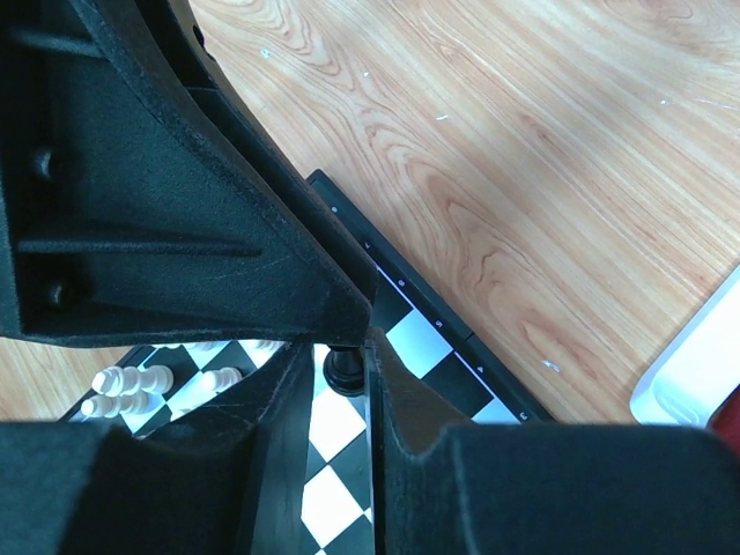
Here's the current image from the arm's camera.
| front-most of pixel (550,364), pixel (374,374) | Pixel (374,374). |
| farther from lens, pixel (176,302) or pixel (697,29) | Pixel (697,29). |
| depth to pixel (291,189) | 13 cm. |
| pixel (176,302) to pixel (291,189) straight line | 4 cm. |
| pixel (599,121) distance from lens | 29 cm. |
